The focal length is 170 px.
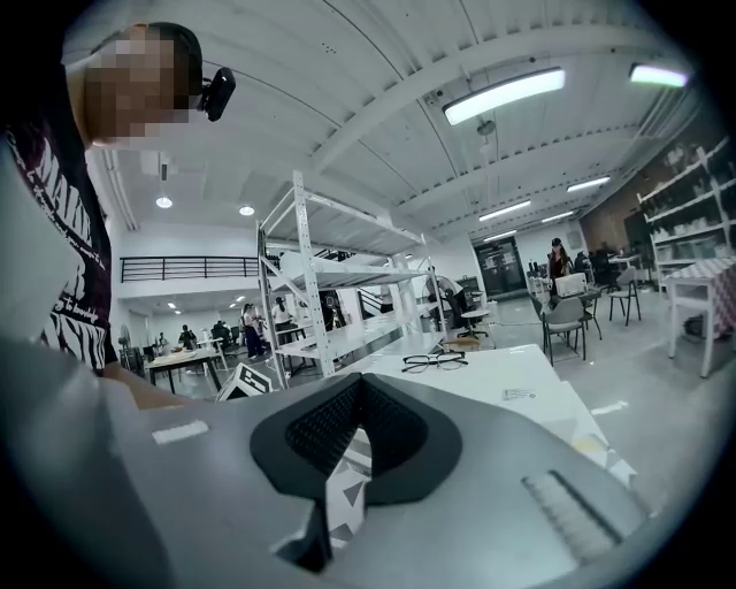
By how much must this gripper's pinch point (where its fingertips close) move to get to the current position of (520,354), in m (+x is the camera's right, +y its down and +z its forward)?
(0.319, 0.080, 0.168)

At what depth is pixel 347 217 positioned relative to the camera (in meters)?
1.23

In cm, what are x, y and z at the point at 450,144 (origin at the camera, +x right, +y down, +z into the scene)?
(104.8, -184.5, 169.4)

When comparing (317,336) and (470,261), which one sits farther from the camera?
(470,261)

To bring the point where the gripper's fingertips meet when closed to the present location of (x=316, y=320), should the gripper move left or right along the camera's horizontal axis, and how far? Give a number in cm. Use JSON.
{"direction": "left", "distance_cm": 22.0}

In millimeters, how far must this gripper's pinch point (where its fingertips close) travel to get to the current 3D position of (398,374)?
304

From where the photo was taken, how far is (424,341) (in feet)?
6.50

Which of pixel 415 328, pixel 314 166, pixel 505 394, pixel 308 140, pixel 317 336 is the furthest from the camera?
pixel 415 328

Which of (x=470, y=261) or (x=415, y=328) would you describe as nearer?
(x=415, y=328)

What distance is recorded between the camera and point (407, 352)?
171.1 centimetres

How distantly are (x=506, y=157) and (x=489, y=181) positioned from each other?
62.7 cm

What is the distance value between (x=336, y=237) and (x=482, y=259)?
4.82m

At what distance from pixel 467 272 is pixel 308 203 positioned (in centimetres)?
483.4

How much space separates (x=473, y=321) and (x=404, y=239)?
7.855ft

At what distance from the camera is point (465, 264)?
4564mm

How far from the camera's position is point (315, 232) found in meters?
1.37

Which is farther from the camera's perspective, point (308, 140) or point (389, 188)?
point (389, 188)

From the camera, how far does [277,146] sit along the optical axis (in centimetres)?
133.2

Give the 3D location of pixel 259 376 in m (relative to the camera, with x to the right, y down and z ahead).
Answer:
(-0.168, 0.135, 0.228)

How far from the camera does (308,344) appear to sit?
3.296 feet

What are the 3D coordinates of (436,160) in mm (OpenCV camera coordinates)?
(962, -1807, 2002)

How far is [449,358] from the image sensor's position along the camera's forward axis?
1.159ft

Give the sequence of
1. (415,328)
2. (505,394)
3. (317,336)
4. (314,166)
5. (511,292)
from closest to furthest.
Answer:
1. (505,394)
2. (317,336)
3. (314,166)
4. (415,328)
5. (511,292)

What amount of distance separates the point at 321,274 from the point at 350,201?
1880mm

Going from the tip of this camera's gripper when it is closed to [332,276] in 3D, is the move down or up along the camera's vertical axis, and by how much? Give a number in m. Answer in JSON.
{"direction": "up", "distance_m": 0.131}

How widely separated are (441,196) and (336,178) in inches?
75.67

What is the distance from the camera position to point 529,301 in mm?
3954
